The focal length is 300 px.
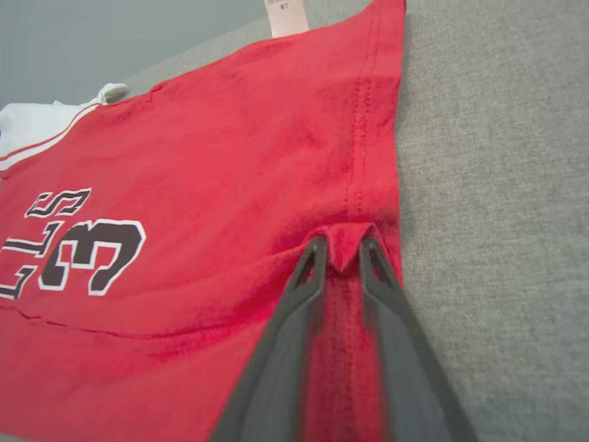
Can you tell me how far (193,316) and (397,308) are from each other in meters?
0.078

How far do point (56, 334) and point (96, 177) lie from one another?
11.9cm

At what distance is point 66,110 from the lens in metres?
0.315

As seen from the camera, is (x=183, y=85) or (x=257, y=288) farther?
(x=183, y=85)

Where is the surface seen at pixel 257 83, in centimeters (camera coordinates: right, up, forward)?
(-2.0, 7.9, 17.6)

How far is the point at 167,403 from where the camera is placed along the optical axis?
4.14 inches

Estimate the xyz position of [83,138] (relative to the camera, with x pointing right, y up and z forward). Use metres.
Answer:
(-0.179, 0.071, 0.276)

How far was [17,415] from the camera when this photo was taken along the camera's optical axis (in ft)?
0.442

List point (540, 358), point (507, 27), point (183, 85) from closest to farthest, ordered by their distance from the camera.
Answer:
point (540, 358) < point (507, 27) < point (183, 85)

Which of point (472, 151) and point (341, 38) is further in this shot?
point (341, 38)

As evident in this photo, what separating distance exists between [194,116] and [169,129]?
0.79 inches

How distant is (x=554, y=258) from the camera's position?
8.3 cm

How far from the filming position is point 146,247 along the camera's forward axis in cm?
16.4

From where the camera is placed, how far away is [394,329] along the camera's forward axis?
66 millimetres

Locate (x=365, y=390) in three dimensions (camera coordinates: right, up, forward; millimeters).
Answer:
(20, -49, 85)

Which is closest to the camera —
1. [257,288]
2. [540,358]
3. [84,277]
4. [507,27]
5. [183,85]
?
[540,358]

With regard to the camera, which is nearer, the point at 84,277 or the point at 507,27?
the point at 507,27

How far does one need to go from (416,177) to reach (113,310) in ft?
0.461

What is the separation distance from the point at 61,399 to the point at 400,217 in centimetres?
15.3

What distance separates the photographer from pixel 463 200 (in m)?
0.104

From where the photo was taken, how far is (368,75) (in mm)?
126

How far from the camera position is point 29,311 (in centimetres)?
17.4

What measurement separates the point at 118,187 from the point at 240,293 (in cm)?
13.8
